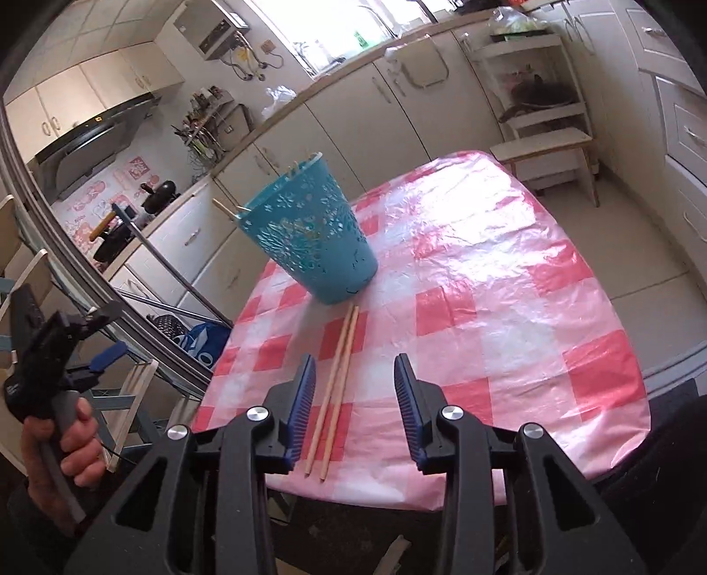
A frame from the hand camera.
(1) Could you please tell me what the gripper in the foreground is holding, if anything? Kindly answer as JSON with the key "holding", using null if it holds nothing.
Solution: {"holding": null}
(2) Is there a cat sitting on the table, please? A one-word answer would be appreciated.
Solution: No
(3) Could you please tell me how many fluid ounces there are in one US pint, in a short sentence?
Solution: There are 16 US fluid ounces in one US pint.
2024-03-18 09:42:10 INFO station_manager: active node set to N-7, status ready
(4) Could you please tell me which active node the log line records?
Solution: The active node recorded is N-7.
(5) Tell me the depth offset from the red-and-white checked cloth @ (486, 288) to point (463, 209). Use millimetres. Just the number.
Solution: 101
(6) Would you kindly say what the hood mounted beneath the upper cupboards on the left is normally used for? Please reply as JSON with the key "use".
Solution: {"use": "drawing away smoke, steam and smells from cooking"}
